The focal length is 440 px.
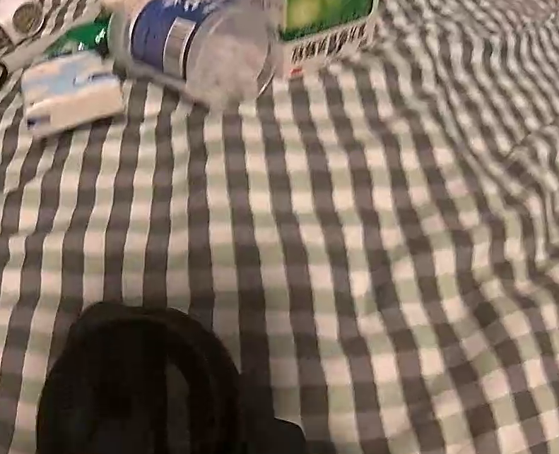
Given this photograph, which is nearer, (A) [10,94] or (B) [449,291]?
(B) [449,291]

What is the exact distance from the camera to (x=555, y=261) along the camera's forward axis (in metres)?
0.171

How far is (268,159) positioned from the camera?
0.202 m

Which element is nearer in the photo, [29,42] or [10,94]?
[10,94]

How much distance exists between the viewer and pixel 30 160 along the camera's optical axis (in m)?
0.204

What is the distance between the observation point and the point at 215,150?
20.5cm

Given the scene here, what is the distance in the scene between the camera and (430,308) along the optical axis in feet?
0.528

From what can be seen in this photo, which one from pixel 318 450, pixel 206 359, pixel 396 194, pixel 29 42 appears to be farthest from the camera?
pixel 29 42

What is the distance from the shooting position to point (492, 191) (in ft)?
0.633

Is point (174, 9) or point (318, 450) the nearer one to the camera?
point (318, 450)

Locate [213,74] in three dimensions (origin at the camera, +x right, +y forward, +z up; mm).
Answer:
(-31, 210, 77)

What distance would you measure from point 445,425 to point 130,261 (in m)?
0.135

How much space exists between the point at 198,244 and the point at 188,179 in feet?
0.120

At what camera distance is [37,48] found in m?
0.279

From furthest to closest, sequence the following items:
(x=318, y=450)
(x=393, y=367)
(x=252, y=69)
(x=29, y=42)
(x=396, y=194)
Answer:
(x=29, y=42), (x=252, y=69), (x=396, y=194), (x=393, y=367), (x=318, y=450)

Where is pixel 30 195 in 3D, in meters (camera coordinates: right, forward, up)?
(-0.120, 0.189, 0.018)

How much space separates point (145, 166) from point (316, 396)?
13.2cm

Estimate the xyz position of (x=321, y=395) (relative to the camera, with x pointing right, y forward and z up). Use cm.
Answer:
(1.6, 13.8, -5.5)

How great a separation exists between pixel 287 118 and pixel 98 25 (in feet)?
0.503

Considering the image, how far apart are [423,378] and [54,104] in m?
0.204

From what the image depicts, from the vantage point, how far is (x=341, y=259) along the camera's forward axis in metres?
0.174

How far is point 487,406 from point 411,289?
56mm

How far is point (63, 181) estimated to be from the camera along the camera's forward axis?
0.194m
